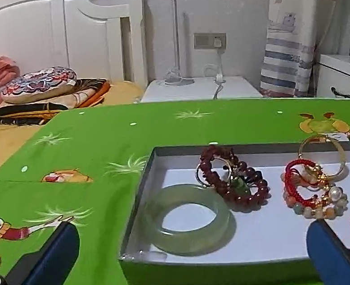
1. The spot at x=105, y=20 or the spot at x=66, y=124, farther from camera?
spot at x=105, y=20
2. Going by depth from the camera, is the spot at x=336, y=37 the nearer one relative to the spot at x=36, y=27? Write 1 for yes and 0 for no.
1
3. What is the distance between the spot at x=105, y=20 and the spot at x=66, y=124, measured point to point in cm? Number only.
106
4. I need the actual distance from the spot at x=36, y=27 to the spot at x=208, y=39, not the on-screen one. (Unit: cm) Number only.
99
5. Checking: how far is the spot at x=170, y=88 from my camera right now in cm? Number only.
134
